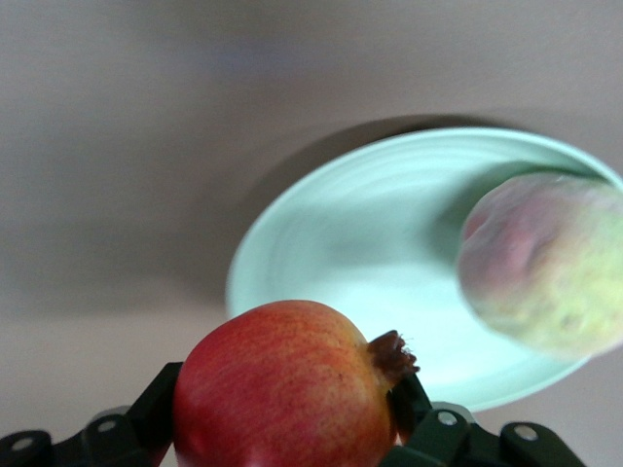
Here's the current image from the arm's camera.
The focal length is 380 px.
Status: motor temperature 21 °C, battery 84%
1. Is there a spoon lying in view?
No, there isn't.
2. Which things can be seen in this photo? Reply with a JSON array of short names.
["pomegranate", "plate", "peach-like fruit", "black gripper fingers"]
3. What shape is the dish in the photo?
Round
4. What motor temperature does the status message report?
21 °C
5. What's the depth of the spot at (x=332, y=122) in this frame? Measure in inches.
7.0
